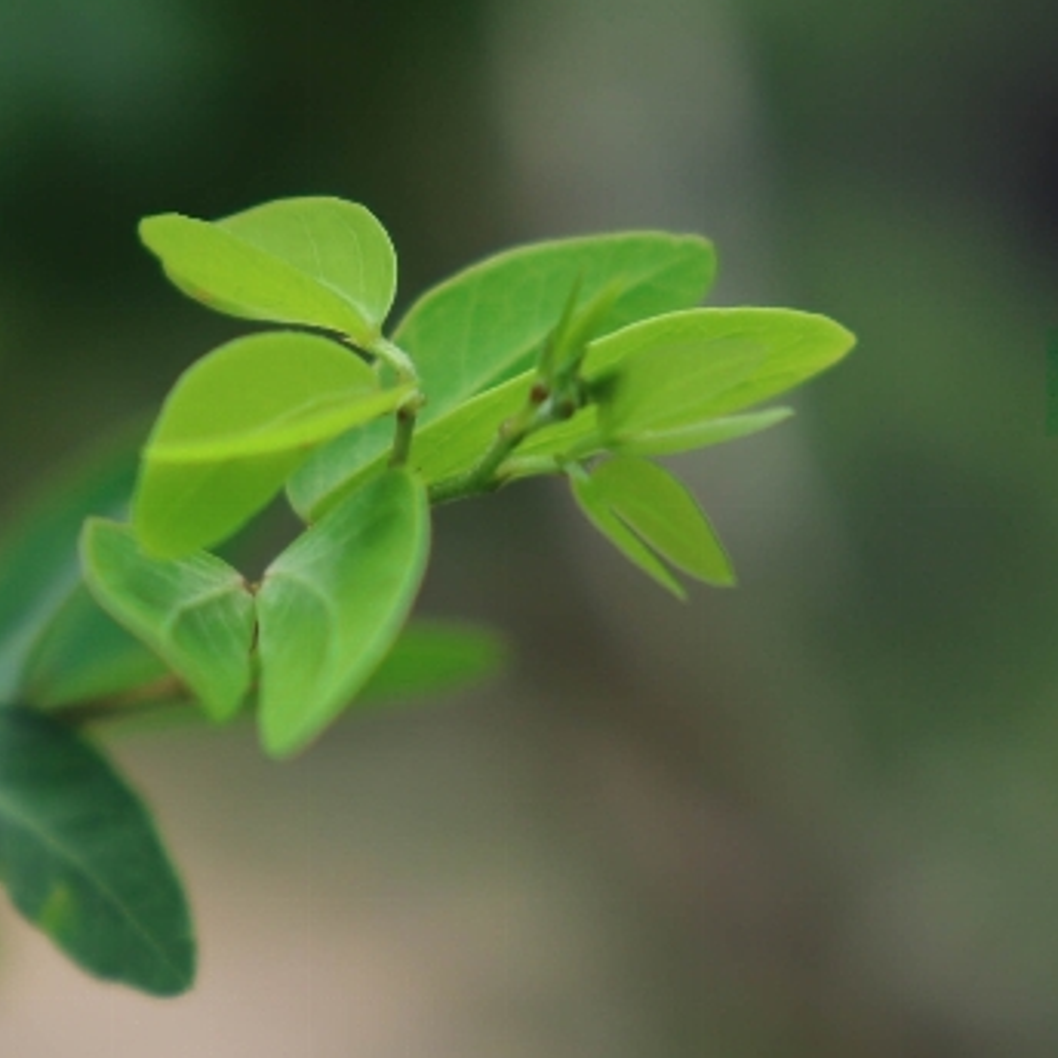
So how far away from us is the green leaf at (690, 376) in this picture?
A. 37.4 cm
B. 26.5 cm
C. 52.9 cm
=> B
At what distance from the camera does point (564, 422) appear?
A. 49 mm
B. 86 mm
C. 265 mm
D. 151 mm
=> C
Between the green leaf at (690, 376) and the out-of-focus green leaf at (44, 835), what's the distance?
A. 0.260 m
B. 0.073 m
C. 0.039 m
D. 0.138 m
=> B
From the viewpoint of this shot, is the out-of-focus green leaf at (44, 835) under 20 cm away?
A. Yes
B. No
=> B
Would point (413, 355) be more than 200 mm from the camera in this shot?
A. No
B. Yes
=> B
